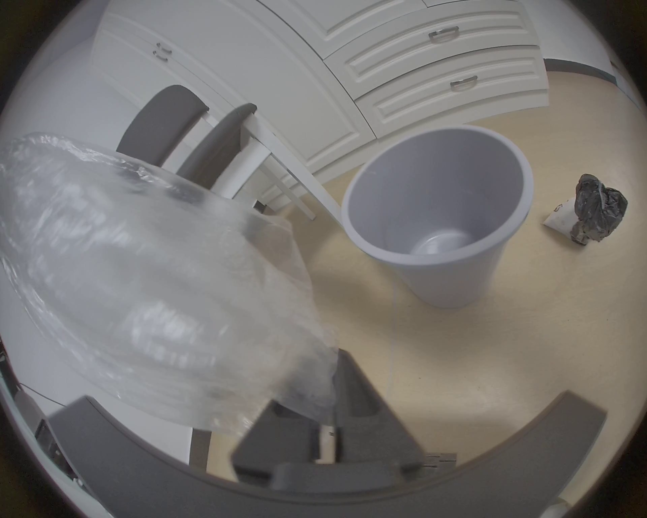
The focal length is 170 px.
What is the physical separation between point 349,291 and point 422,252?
0.21 m

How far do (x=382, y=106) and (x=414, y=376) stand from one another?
80.7 centimetres

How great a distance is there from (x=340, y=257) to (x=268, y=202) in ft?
2.52

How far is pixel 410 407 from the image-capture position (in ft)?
0.77

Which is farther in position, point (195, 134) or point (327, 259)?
point (195, 134)

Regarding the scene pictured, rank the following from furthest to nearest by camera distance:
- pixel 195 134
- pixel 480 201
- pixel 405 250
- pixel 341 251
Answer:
pixel 195 134, pixel 341 251, pixel 405 250, pixel 480 201

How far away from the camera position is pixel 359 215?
0.25 meters

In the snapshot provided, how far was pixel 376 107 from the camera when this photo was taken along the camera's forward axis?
19.76 inches

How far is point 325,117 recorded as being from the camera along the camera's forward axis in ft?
1.89

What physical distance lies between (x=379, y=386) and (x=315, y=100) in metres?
0.89

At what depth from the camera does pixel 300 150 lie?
72.4cm

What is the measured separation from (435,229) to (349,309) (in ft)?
0.92

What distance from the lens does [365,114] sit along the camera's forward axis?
0.54 metres

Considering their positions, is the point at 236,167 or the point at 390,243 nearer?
the point at 236,167

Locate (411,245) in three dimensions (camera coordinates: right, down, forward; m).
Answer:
(0.193, -0.032, 0.362)

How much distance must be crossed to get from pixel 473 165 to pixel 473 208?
0.09 m

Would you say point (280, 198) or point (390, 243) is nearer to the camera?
point (390, 243)

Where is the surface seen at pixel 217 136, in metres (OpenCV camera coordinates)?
(-0.155, -0.179, 0.198)

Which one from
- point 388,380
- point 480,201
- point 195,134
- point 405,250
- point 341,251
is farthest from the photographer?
point 195,134

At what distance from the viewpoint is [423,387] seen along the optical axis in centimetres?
24.3

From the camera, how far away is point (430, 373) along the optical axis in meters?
0.25

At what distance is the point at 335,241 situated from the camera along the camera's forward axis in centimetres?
59.4

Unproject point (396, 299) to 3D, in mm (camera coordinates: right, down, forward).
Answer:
(161, 89, 364)
